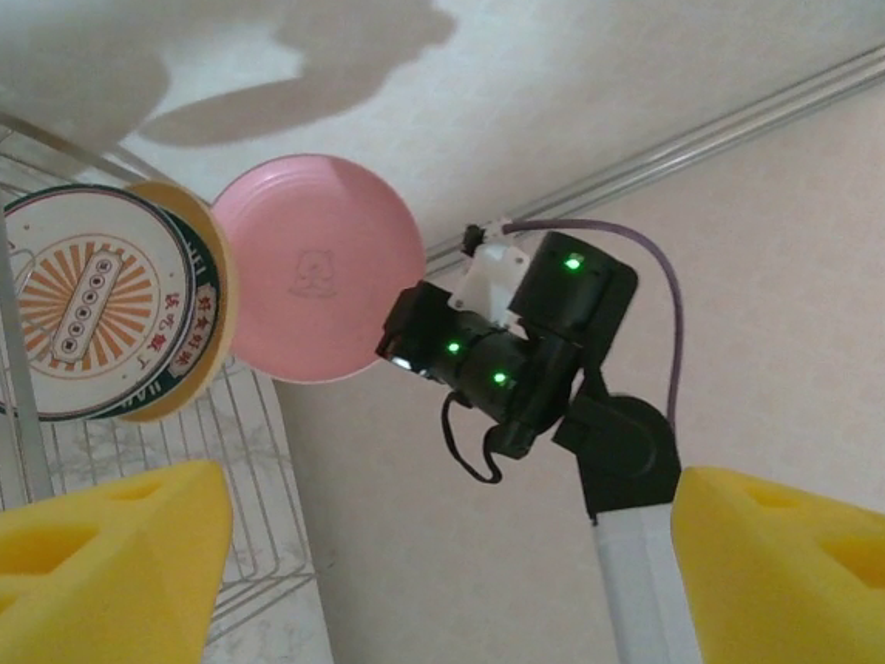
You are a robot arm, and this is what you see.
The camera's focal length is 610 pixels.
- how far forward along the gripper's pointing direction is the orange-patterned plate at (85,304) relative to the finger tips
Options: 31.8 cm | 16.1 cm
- 31.8 cm
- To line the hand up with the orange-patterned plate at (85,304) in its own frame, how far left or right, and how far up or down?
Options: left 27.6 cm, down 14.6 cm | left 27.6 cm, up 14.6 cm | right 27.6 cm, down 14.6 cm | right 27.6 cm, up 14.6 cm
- left 27.6 cm, down 14.6 cm
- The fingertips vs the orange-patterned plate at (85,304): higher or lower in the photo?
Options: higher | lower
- lower
